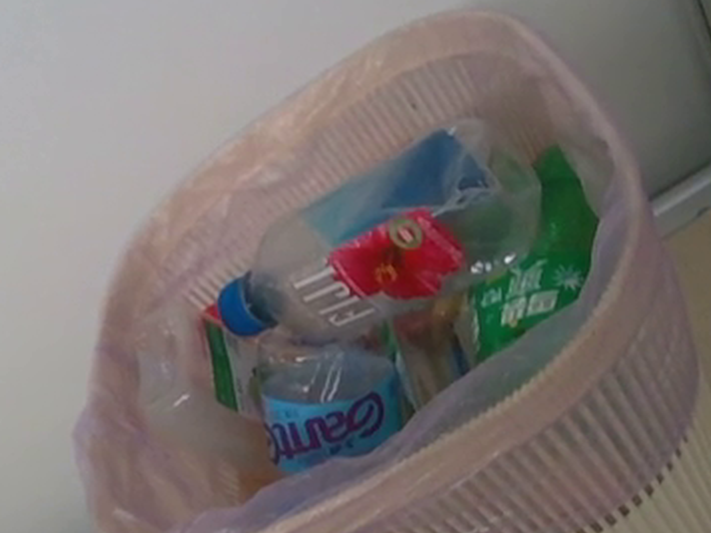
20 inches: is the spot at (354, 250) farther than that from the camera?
No.
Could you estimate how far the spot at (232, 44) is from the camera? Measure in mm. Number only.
558
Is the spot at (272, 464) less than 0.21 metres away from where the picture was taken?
No.
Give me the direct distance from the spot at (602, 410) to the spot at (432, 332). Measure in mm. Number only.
138
